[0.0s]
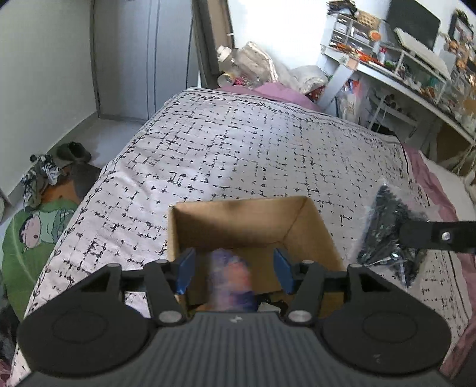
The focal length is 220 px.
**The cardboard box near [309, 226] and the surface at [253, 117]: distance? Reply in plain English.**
The cardboard box near [309, 226] and the surface at [253, 117] are 39.4 centimetres apart.

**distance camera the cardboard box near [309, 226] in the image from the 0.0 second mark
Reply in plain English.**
Looking through the camera, the cardboard box near [309, 226] in the image from the 0.0 second mark is about 24.0 centimetres away.

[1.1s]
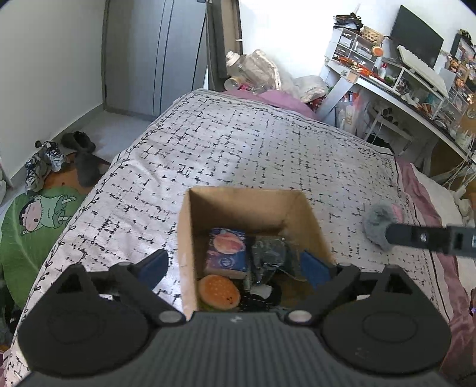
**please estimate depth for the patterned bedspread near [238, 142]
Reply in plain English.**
The depth of the patterned bedspread near [238, 142] is 51.1 centimetres.

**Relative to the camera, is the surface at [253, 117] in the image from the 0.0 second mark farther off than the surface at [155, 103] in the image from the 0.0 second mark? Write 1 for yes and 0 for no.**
0

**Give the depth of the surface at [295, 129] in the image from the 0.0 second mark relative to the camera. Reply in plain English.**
The surface at [295, 129] in the image from the 0.0 second mark has a depth from the camera of 54.5 centimetres.

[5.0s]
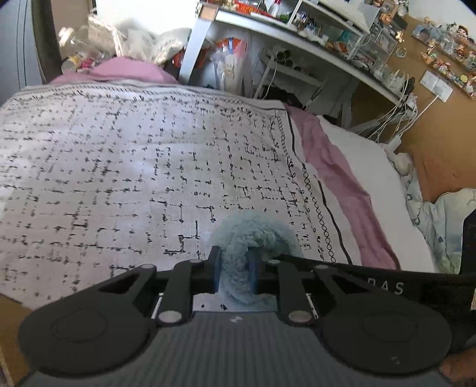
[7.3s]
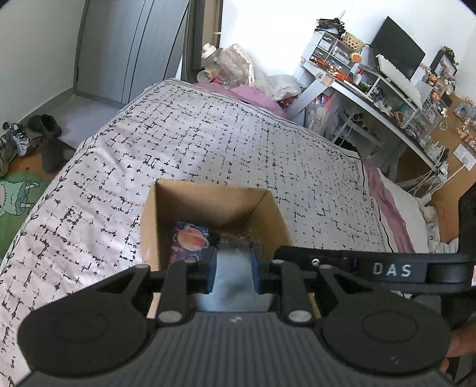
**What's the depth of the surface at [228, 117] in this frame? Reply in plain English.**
The surface at [228, 117] sits 58.5 centimetres from the camera.

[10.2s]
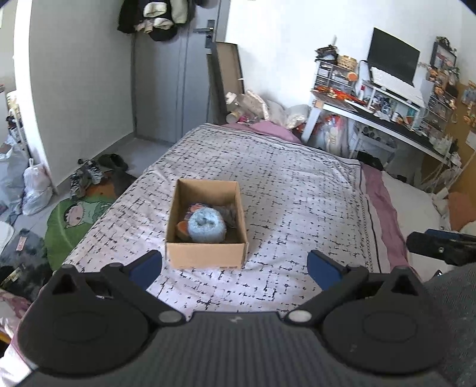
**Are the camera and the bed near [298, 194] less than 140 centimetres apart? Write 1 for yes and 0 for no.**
1

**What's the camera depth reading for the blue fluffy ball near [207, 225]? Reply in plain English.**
From the viewpoint of this photo, the blue fluffy ball near [207, 225] is 45.2 centimetres away.

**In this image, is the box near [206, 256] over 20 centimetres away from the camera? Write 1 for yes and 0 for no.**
1

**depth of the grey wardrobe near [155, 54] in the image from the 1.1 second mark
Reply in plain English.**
The grey wardrobe near [155, 54] in the image from the 1.1 second mark sits 106.5 centimetres from the camera.

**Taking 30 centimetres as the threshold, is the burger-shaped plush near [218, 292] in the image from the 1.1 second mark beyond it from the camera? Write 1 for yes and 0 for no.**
0

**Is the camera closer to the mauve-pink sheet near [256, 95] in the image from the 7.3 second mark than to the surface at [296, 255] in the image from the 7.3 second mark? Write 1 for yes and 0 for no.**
0

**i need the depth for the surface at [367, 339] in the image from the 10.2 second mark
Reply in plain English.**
The z-distance from the camera to the surface at [367, 339] in the image from the 10.2 second mark is 4.4 centimetres.

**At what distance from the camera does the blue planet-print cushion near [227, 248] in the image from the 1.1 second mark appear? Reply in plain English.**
The camera's distance to the blue planet-print cushion near [227, 248] in the image from the 1.1 second mark comes out to 28.2 centimetres.

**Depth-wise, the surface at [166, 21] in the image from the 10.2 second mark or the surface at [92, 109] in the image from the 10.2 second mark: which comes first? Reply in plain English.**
Comparing how far the surface at [166, 21] in the image from the 10.2 second mark and the surface at [92, 109] in the image from the 10.2 second mark are from the camera, the nearer is the surface at [166, 21] in the image from the 10.2 second mark.

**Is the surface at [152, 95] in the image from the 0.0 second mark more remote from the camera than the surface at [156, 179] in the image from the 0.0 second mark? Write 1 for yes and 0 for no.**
1

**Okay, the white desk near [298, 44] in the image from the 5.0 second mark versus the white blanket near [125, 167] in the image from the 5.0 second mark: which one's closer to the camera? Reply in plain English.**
Of the white desk near [298, 44] in the image from the 5.0 second mark and the white blanket near [125, 167] in the image from the 5.0 second mark, nearest the camera position is the white blanket.

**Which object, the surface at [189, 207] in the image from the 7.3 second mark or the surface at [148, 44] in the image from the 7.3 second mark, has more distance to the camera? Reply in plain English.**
Of the surface at [189, 207] in the image from the 7.3 second mark and the surface at [148, 44] in the image from the 7.3 second mark, the one sitting further away is the surface at [148, 44] in the image from the 7.3 second mark.

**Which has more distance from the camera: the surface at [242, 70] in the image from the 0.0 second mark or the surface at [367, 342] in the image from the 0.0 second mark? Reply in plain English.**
Comparing the surface at [242, 70] in the image from the 0.0 second mark and the surface at [367, 342] in the image from the 0.0 second mark, the more distant object is the surface at [242, 70] in the image from the 0.0 second mark.

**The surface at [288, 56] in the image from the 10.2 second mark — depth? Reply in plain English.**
The estimated depth of the surface at [288, 56] in the image from the 10.2 second mark from the camera is 113.3 centimetres.

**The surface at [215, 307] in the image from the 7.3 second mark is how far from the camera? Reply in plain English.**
The range from the camera to the surface at [215, 307] in the image from the 7.3 second mark is 18.4 centimetres.

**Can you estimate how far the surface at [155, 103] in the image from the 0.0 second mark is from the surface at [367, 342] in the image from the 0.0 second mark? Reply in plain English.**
The surface at [367, 342] in the image from the 0.0 second mark and the surface at [155, 103] in the image from the 0.0 second mark are 146.3 centimetres apart.

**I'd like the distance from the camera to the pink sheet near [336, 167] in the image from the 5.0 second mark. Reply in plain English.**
Looking through the camera, the pink sheet near [336, 167] in the image from the 5.0 second mark is about 45.0 centimetres away.

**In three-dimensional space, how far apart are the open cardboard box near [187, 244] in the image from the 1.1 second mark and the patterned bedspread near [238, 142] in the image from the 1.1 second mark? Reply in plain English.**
The patterned bedspread near [238, 142] in the image from the 1.1 second mark lies at a distance from the open cardboard box near [187, 244] in the image from the 1.1 second mark of about 34.7 centimetres.

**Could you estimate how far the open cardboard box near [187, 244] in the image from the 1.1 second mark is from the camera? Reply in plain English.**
The estimated depth of the open cardboard box near [187, 244] in the image from the 1.1 second mark from the camera is 21.8 centimetres.

